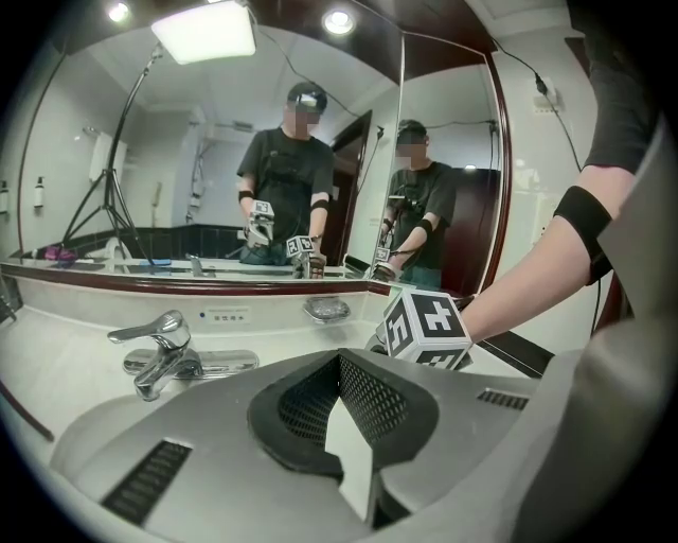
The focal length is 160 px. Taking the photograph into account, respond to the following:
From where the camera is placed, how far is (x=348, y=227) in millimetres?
1058

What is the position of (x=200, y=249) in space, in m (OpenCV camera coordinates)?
(-1.935, -0.282, 1.904)

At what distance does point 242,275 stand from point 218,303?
0.49 m

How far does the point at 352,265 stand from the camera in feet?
3.37

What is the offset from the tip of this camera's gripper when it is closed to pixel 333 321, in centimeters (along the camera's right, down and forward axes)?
(-1.1, 5.8, 21.8)

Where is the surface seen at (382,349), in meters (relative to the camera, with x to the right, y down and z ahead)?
(0.073, 0.121, 0.221)

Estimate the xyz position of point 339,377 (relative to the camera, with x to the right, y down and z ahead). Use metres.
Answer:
(0.003, 0.075, 0.099)

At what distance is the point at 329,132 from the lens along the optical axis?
1.28 metres

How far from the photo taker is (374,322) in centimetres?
47.4

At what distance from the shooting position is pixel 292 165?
0.77 m

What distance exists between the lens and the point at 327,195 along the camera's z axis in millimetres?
816

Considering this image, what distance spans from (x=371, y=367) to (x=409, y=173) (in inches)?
41.81

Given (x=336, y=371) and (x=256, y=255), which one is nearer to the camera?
(x=336, y=371)

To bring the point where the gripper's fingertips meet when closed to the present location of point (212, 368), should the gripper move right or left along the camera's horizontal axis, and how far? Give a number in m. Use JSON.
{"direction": "left", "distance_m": 0.229}

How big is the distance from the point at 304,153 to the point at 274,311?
84.7 centimetres

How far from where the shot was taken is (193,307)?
26.5 cm

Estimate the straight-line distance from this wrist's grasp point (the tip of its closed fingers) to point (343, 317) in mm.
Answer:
238

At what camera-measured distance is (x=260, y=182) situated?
75.7 cm

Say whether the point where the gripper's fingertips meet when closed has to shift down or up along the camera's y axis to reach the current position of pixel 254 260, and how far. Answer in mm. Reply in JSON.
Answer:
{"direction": "up", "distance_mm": 103}

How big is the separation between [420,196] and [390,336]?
0.92m

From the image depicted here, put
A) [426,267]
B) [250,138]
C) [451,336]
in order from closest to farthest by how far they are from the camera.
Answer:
[451,336] < [426,267] < [250,138]

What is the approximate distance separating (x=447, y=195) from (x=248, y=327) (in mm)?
1041

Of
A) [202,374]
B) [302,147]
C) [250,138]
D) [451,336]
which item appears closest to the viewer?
[451,336]

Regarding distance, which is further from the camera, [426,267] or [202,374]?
[426,267]

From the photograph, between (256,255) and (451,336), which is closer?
(451,336)

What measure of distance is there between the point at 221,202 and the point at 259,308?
2.27m

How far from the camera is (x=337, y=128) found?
1.18 m
